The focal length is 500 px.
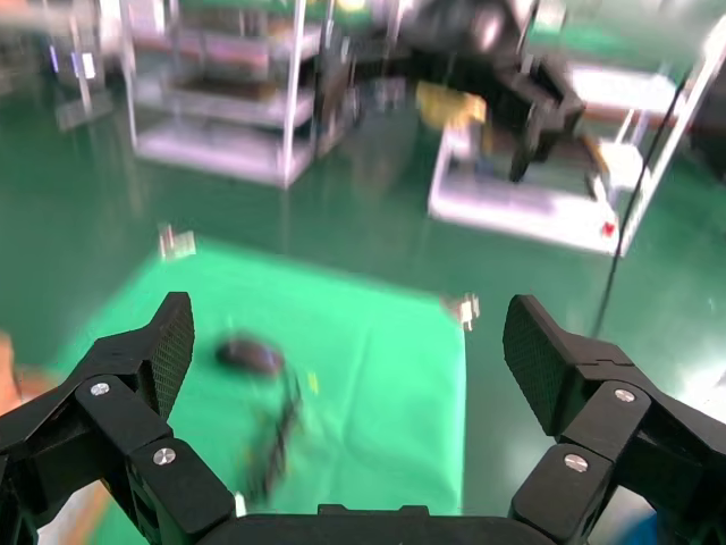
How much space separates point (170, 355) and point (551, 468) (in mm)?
98

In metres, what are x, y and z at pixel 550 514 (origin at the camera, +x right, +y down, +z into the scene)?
(0.029, 0.037, 0.077)

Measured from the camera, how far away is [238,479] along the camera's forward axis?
1.757 feet

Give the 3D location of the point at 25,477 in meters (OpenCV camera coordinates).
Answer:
(-0.065, 0.040, 0.089)

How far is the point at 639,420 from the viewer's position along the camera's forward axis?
10.2cm

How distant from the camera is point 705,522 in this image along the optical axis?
0.099m

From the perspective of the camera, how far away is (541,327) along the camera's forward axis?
5.51 inches

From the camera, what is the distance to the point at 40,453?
90 mm

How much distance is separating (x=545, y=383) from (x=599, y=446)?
43mm

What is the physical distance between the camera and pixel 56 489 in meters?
0.096

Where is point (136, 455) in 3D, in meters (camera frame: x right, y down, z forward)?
(-0.040, 0.032, 0.083)

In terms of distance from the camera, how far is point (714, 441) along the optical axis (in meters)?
0.100

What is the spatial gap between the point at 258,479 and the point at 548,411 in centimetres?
48.0

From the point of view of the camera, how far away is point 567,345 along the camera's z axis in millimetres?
133

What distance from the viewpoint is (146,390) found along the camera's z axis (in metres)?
0.118
